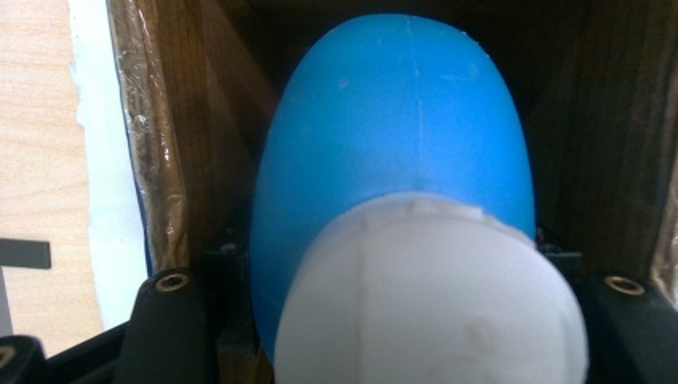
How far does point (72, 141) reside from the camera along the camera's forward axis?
23.9cm

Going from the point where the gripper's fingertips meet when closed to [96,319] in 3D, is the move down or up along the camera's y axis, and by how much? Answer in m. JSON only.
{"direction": "down", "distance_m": 0.089}

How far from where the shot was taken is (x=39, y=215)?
250mm

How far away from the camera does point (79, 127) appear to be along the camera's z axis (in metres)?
0.237

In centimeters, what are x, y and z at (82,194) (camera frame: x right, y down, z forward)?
(-18.4, 0.1, 24.6)

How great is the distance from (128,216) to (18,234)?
0.094 meters

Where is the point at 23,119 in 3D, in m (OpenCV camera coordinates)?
(-0.218, -0.050, 0.237)

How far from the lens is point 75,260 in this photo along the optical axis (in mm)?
255

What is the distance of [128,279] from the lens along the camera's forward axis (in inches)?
9.60

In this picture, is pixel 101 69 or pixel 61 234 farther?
pixel 61 234

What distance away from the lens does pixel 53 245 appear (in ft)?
0.833

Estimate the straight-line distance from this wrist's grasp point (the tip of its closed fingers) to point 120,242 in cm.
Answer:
20.7

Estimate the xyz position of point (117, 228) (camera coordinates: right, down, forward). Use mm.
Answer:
(-153, 25, 238)

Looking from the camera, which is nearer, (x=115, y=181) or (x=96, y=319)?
(x=115, y=181)

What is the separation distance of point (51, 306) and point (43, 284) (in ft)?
0.061

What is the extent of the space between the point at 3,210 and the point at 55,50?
0.401ft

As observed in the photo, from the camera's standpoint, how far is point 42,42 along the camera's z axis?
22.7 centimetres

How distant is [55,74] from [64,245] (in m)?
0.121

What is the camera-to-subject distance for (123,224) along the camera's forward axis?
23.8 cm

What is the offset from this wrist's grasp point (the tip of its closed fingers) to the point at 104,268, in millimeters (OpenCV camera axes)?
(-175, 46, 129)

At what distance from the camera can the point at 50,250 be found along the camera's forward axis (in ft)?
0.836

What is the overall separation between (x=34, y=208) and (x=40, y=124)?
6.2 cm

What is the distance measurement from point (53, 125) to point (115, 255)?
0.324ft
